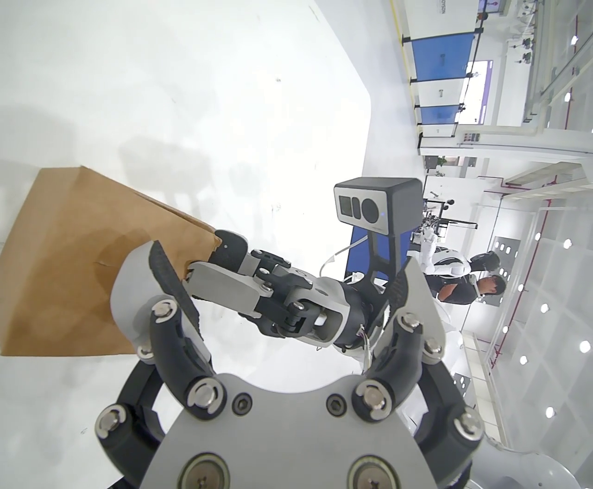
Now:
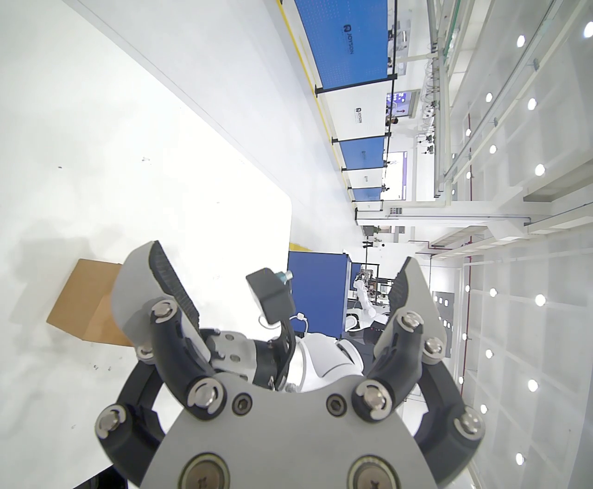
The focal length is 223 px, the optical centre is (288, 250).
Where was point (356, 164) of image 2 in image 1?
[430, 72]
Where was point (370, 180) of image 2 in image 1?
[446, 96]
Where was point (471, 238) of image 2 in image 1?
[556, 177]
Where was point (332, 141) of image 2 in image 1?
[403, 40]
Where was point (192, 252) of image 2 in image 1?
[245, 166]
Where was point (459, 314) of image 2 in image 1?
[520, 264]
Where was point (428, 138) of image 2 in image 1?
[525, 42]
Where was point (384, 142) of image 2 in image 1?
[472, 42]
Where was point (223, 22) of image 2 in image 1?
out of view
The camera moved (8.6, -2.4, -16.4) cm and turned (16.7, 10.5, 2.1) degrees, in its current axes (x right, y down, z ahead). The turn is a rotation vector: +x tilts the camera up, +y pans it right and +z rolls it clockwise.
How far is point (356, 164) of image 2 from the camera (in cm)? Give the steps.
Match in image 1: (430, 72)
Lens distortion: too large to triangulate
Estimated depth ≈ 514.9 cm
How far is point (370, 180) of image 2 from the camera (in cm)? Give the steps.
Match in image 1: (446, 96)
Lens distortion: too large to triangulate
Estimated depth ≈ 580.0 cm
